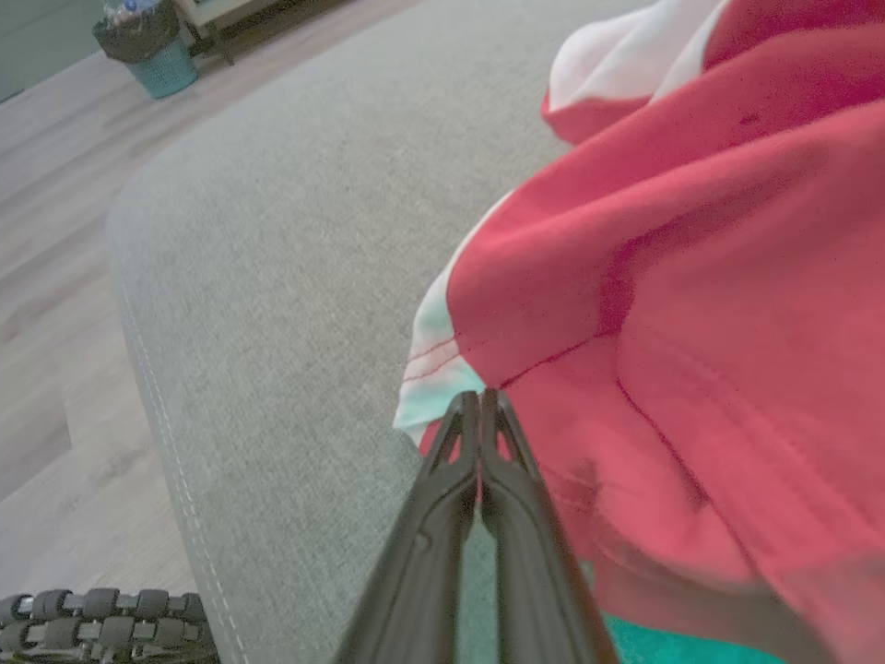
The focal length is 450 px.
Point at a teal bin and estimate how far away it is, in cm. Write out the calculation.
Pixel: (165, 72)
Endpoints: (141, 83), (190, 57)
Apparent size = sqrt((190 - 141)^2 + (83 - 57)^2) = 55 px
Actual size ≈ 18.9 cm
Distance from the camera = focal length * actual size / apparent size = 450 * 18.9 / 55 = 154.6 cm
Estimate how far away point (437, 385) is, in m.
0.120
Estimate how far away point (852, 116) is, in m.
0.073
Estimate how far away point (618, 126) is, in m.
0.097
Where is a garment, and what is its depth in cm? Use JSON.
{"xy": [751, 301], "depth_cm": 8.8}
